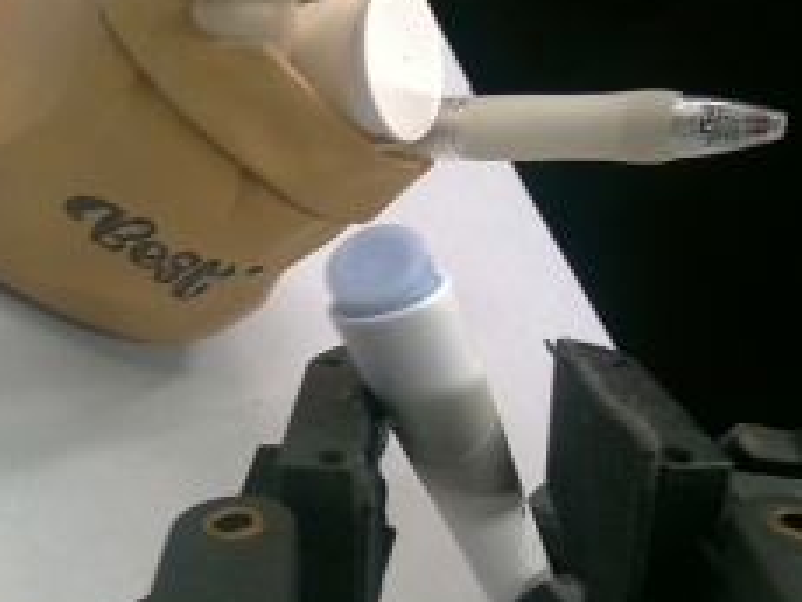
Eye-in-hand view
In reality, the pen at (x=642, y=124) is 1.0 centimetres wide.
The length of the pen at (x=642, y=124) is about 6.1 centimetres.
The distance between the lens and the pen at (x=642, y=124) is 12.4 centimetres.
